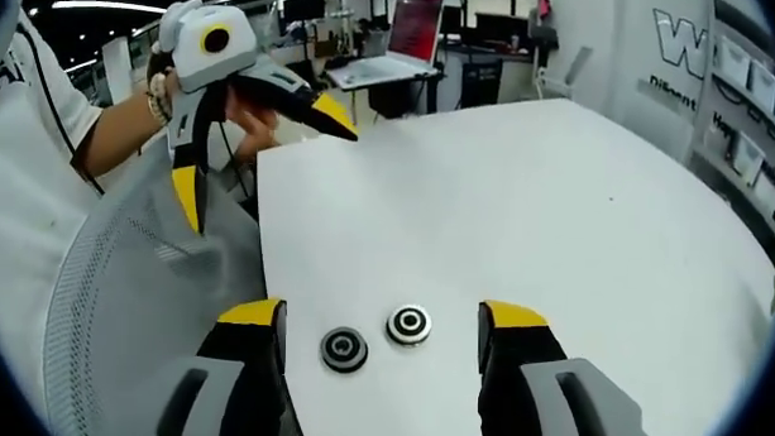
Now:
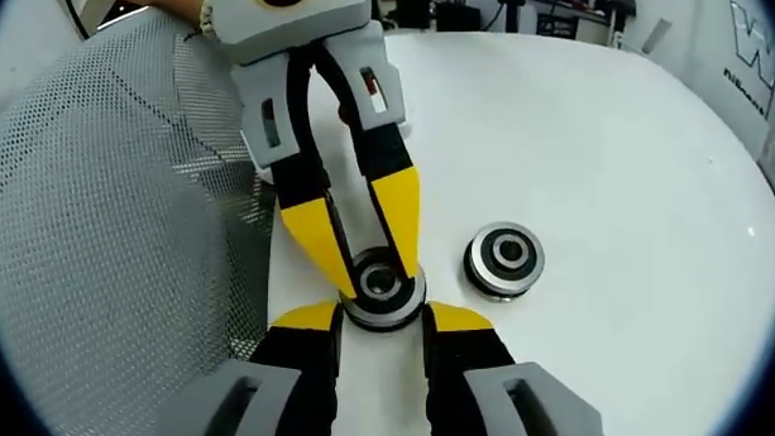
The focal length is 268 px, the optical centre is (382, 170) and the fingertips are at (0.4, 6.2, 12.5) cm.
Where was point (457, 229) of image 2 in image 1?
[378, 309]
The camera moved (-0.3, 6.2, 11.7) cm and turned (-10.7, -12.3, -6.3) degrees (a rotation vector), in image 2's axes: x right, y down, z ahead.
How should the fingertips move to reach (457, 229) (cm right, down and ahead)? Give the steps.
Same point in image 1: (378, 309)
Lens distortion: too large to triangulate
Estimated depth ≈ 15.8 cm
Right of the camera ≈ 4.6 cm
Down from the camera ≈ 3.6 cm
Offset = (right, down, depth) - fingertips = (4.6, 3.6, 15.8) - (0.4, 6.2, 12.5) = (4.2, -2.6, 3.3) cm
Would closing now pinch that exact spot? no
